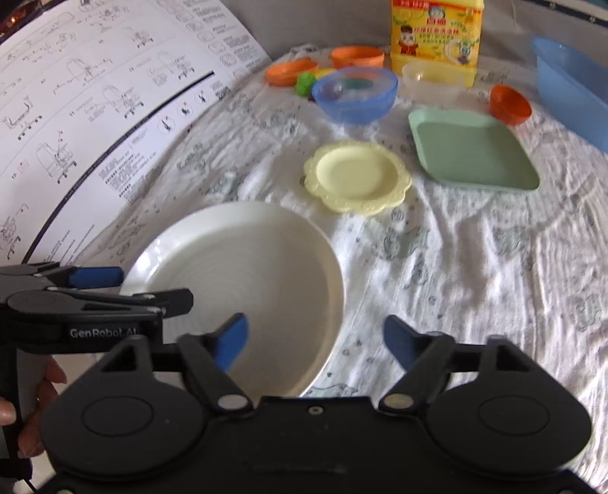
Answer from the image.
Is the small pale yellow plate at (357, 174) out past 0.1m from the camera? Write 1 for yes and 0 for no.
1
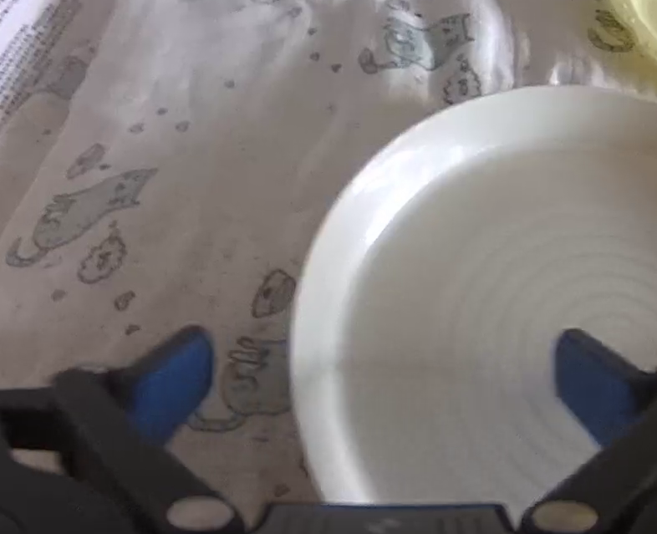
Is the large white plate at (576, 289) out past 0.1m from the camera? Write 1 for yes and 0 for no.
1
